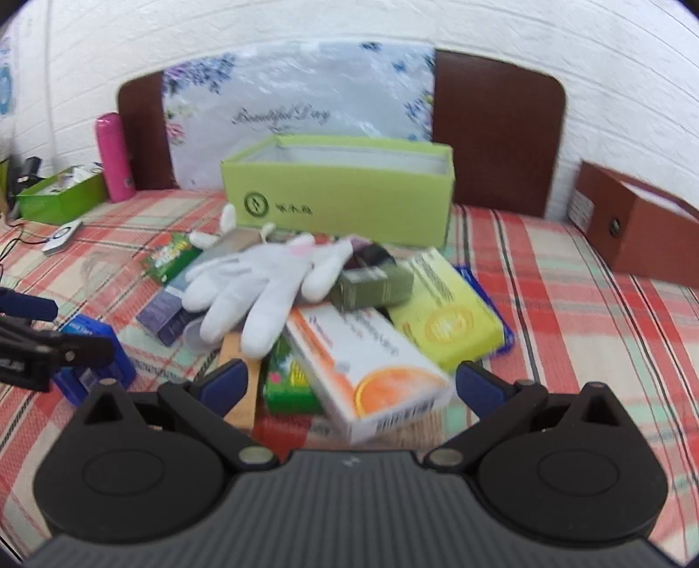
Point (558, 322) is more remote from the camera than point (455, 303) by 3.8 centimetres.
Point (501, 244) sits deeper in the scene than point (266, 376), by 17.4 centimetres.
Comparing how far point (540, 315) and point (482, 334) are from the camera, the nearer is point (482, 334).
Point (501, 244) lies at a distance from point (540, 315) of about 13.0 centimetres.
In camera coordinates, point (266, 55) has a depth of 41.5 centimetres.
